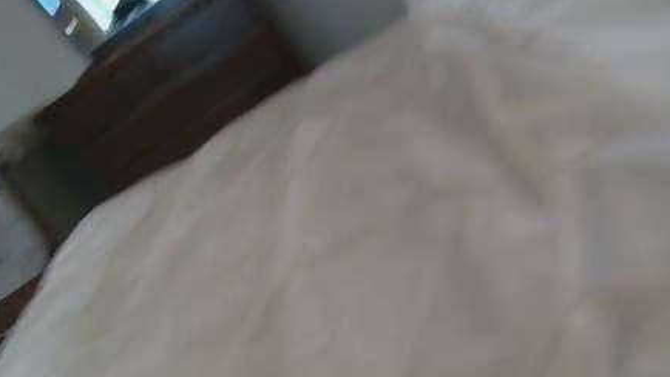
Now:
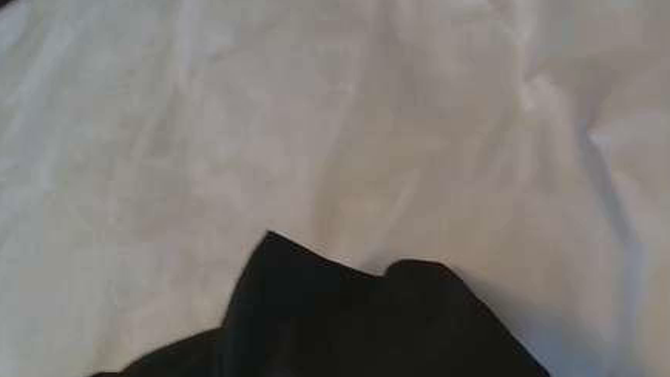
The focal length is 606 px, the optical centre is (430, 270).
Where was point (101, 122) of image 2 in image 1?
[211, 304]
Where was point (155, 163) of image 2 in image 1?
[256, 346]
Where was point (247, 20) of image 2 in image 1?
[341, 229]
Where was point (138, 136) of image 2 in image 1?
[243, 321]
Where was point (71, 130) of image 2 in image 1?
[184, 308]
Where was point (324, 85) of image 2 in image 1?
[404, 293]
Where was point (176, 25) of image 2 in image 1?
[280, 225]
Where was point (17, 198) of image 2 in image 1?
[133, 365]
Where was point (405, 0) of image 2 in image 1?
[473, 226]
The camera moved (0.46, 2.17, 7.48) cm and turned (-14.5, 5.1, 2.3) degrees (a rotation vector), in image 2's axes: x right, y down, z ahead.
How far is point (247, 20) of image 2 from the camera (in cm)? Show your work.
In image 1: (341, 229)
Lens distortion: small
With the camera's turn undone = (341, 229) rotated by (14.5, -5.1, -2.3) degrees = (274, 72)
Parallax in y = 72 - 20 = 52 px
Pixels from centre = 72 - 270 = -198 px
Depth = (focal length · move down - pixels from centre · move ahead) / parallax = (606 · 2.17 - (-198) · 7.48) / 52 = (1315.02 - (-1481.04)) / 52 = 2796.06 / 52 = 53.8 cm
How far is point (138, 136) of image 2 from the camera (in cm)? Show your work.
In image 1: (243, 321)
Lens distortion: small
With the camera's turn undone = (243, 321) rotated by (14.5, -5.1, -2.3) degrees = (179, 175)
Parallax in x = 179 - 138 = 41 px
Pixels from centre = 179 - 430 = -251 px
Depth = (focal length · move right - pixels from centre · move ahead) / parallax = (606 · 0.46 - (-251) · 7.48) / 41 = (278.76 - (-1877.48)) / 41 = 2156.24 / 41 = 52.6 cm
